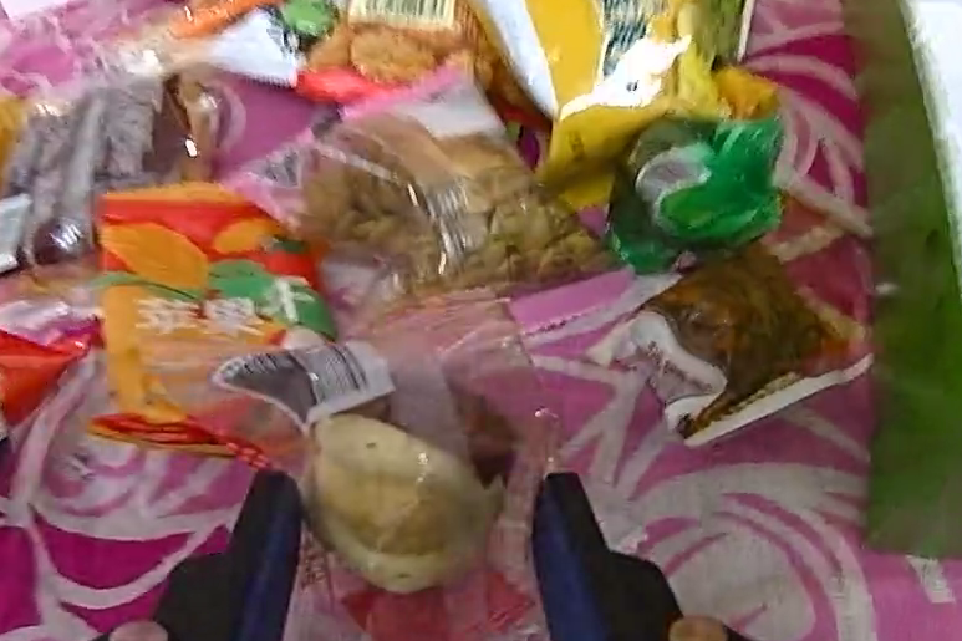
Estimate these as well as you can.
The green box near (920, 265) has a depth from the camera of 5 inches.
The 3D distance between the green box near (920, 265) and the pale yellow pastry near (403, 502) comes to 4 inches.
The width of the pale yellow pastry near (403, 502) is 1 inch.
